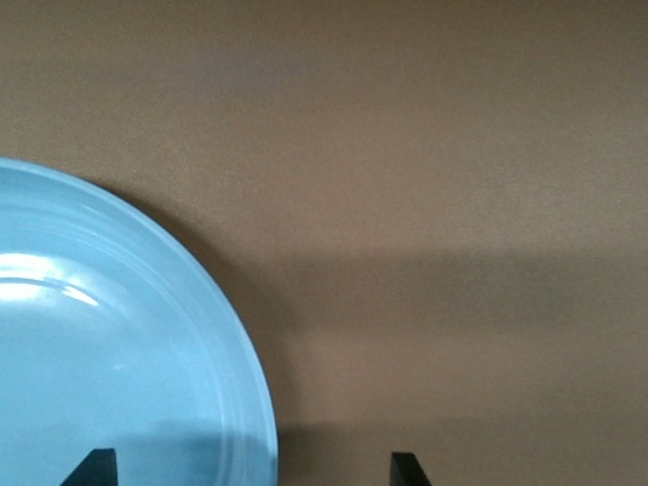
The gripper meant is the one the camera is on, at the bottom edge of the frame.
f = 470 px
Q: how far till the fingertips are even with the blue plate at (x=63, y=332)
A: 0.011 metres
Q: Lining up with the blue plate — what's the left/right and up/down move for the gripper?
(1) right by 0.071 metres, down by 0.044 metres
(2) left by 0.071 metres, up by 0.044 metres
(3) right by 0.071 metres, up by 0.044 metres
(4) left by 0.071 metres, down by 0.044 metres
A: 2
